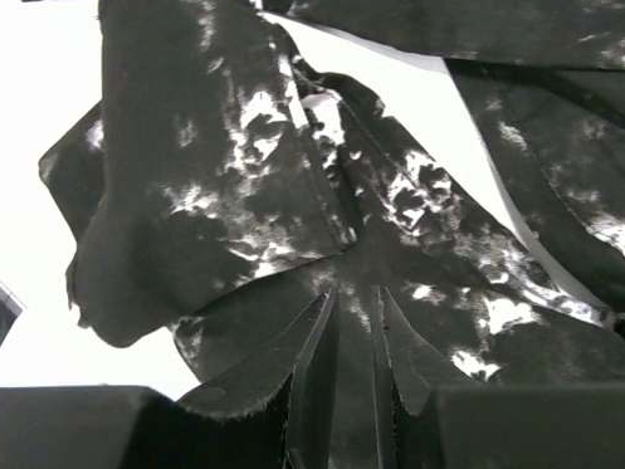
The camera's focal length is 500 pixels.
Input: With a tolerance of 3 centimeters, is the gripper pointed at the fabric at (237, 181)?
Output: No
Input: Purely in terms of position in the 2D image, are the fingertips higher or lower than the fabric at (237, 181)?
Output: Lower
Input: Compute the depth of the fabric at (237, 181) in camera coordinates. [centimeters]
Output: 22.0 centimeters
